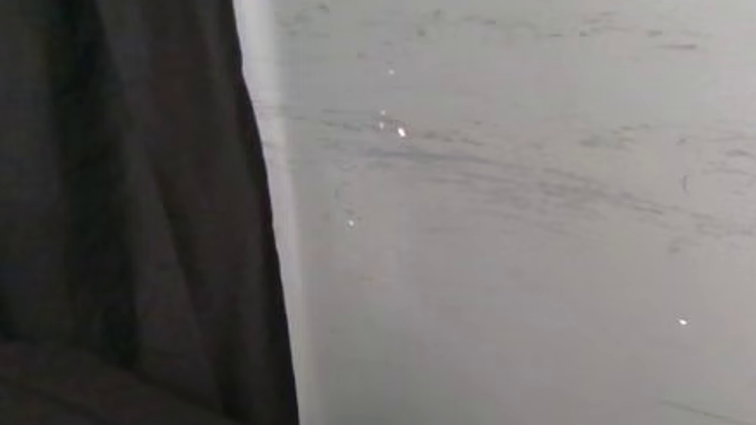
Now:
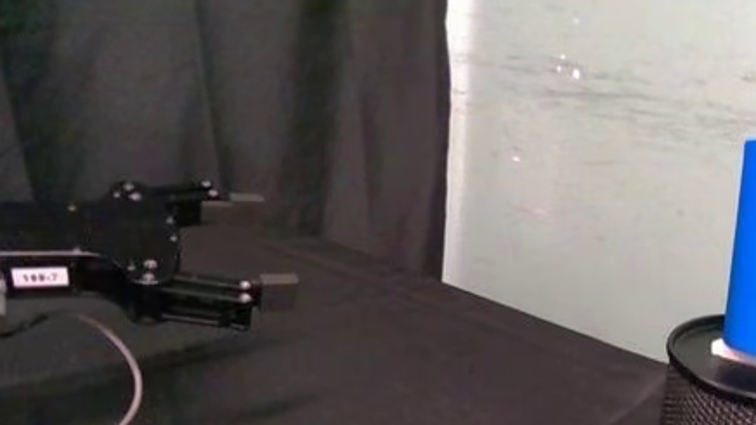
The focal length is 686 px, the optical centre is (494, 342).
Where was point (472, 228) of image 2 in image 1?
[317, 295]
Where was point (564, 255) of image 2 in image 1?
[419, 326]
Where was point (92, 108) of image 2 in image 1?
out of view
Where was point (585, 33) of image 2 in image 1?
[404, 87]
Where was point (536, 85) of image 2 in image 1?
[360, 144]
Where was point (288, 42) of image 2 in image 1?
[43, 129]
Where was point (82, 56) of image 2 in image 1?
out of view
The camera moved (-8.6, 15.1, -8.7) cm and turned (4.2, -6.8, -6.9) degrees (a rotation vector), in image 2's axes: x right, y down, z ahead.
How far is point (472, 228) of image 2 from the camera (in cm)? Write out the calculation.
Match in image 1: (317, 295)
Lens distortion: small
Corrected for the turn = (317, 295) rotated by (-4.2, 6.8, 6.9) degrees = (406, 330)
Parallax in y = 330 - 228 = 102 px
Pixels from centre = 330 - 342 = -12 px
Depth = (focal length * move down - pixels from centre * move ahead) / parallax = (686 * 15.1 - (-12) * (-8.7)) / 102 = (10358.6 - 104.4) / 102 = 10254.2 / 102 = 100.5 cm
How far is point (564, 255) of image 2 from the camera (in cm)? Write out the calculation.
Match in image 1: (419, 326)
Lens distortion: small
Corrected for the turn = (419, 326) rotated by (-4.2, 6.8, 6.9) degrees = (500, 372)
Parallax in y = 372 - 255 = 117 px
Pixels from centre = 372 - 342 = 30 px
Depth = (focal length * move down - pixels from centre * move ahead) / parallax = (686 * 15.1 - 30 * (-8.7)) / 117 = (10358.6 - (-261)) / 117 = 10619.6 / 117 = 90.8 cm
